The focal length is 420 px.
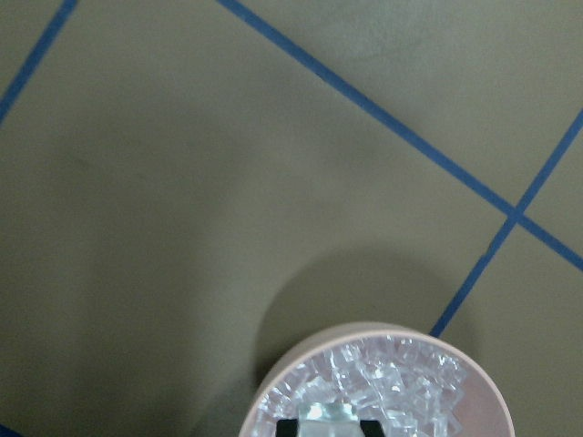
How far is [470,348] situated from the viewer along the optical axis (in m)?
0.389

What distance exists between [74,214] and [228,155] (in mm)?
133

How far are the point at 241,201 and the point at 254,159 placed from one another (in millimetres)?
37

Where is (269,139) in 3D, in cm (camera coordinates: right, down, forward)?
(-2.0, -6.4, 35.0)

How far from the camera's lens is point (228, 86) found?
1.122ft

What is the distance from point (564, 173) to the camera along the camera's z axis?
1.245 feet

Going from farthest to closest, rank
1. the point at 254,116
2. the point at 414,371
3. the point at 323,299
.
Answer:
the point at 323,299, the point at 254,116, the point at 414,371

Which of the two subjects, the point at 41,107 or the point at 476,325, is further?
the point at 476,325

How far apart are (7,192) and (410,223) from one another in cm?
33.3

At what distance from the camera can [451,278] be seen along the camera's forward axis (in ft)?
1.245

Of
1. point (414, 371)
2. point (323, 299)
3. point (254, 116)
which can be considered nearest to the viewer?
point (414, 371)

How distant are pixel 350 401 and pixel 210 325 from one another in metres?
0.130

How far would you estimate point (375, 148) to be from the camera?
36.0 cm

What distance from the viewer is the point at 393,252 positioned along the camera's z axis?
371 millimetres

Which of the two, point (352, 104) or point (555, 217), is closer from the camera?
point (352, 104)

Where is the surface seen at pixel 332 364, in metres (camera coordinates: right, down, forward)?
(0.030, 0.110, 0.315)

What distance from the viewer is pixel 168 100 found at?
1.111 feet

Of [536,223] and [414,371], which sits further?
[536,223]

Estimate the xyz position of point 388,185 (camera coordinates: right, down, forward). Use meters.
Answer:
(0.083, -0.028, 0.364)

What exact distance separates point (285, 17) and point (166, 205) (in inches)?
7.13

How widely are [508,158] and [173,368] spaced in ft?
1.135

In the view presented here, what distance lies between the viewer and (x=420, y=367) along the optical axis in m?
0.322

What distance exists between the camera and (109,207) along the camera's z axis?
13.50 inches
